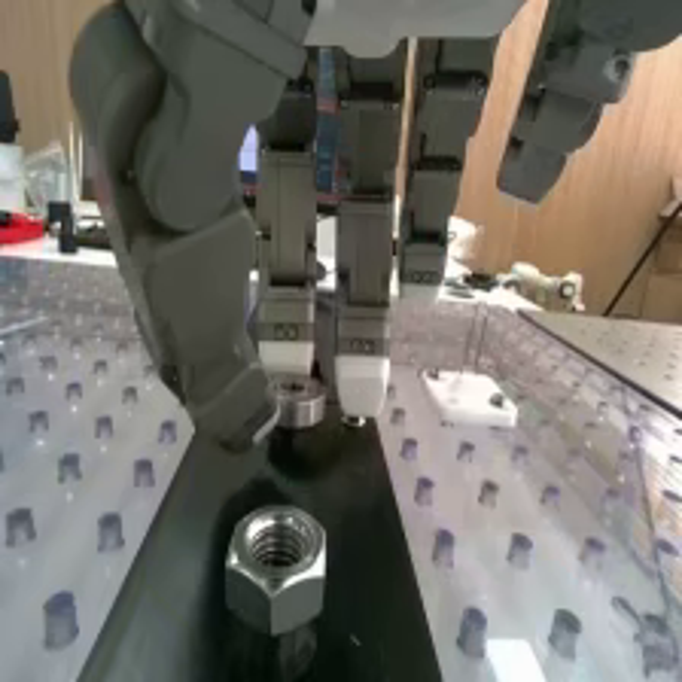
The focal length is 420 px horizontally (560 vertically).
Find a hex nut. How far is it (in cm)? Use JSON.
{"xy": [260, 580], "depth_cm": 7.3}
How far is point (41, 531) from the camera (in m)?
0.113
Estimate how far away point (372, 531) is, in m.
0.116
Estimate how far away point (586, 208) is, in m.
2.729
